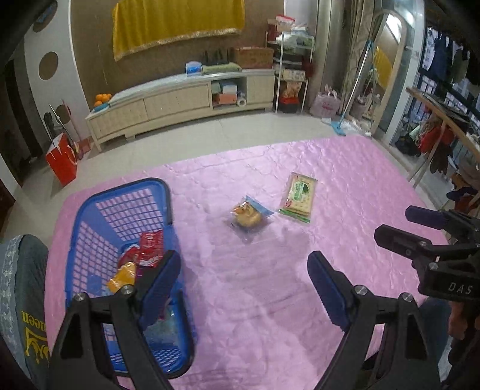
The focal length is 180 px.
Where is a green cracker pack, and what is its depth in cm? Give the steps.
Pixel: (298, 196)
Edges: (286, 192), (313, 201)
Size in the image = √((313 - 286)² + (201 - 192)²) = 28 px
Real size ≈ 6.2 cm
Depth = focal length · real size / size in the image = 180 · 6.2 / 28 = 39.9 cm
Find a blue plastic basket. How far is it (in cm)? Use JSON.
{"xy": [90, 228], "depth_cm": 23.8}
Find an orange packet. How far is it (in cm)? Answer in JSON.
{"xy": [121, 277], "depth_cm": 22.0}
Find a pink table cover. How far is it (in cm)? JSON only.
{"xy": [270, 300], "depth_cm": 26.8}
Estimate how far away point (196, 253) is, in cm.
32.1
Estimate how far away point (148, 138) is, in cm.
137.4
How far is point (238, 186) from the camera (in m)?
0.42
